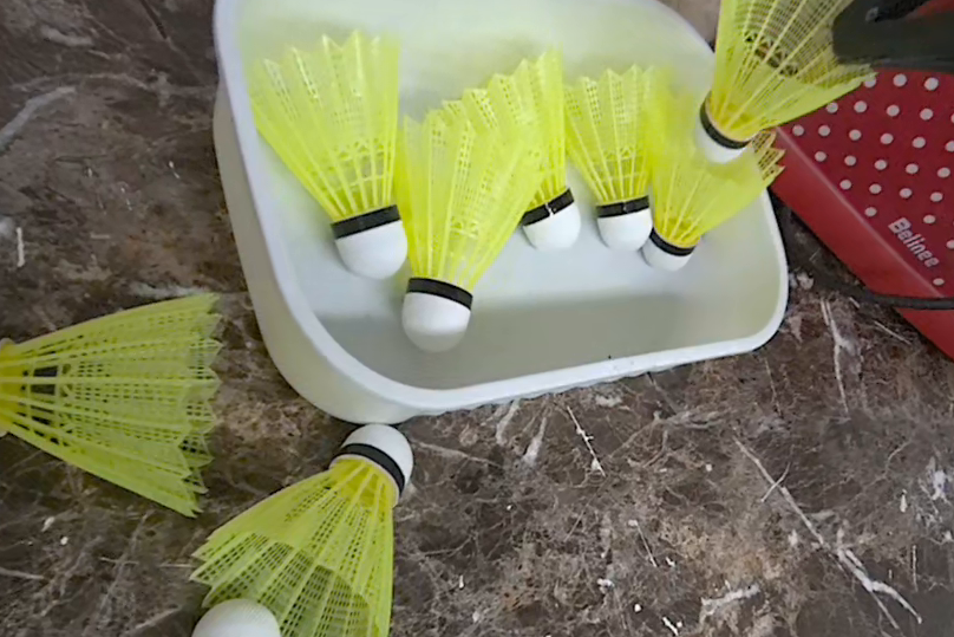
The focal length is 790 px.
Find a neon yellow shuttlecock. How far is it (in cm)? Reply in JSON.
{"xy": [304, 557], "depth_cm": 24.3}
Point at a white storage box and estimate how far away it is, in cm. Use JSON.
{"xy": [580, 316], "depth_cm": 38.2}
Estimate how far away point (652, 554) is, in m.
0.377
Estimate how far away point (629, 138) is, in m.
0.367
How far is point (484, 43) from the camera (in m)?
0.338
